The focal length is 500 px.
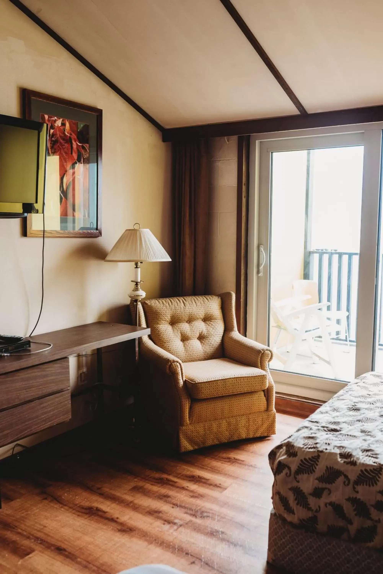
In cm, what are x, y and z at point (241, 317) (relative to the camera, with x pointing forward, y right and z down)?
(396, 40, 24)

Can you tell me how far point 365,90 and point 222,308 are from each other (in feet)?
5.77

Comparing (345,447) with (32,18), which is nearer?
(345,447)

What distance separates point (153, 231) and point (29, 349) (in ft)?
5.29

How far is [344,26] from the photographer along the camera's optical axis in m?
2.59

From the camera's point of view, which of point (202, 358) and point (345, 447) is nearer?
point (345, 447)

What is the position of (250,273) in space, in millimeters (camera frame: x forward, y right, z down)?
(3967, 467, -110)

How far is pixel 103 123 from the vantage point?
11.1ft

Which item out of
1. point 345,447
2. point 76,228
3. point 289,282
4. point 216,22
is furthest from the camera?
point 289,282

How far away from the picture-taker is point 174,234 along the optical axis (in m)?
4.12

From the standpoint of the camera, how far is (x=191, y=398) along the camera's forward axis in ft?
9.95

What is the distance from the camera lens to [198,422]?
305 cm

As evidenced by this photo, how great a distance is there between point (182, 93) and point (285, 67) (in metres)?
0.77

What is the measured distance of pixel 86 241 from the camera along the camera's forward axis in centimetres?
332

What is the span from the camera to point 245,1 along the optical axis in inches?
99.3

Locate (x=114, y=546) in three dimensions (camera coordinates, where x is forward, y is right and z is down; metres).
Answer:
(2.15, -0.33, 1.11)

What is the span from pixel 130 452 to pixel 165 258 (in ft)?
4.12

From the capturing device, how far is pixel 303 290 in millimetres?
3820

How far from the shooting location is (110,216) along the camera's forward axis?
11.5 ft

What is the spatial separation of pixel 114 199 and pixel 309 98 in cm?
147

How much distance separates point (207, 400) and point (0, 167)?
5.76ft

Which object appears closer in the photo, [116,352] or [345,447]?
[345,447]

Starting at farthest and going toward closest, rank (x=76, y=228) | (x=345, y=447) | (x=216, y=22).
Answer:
(x=76, y=228) → (x=216, y=22) → (x=345, y=447)
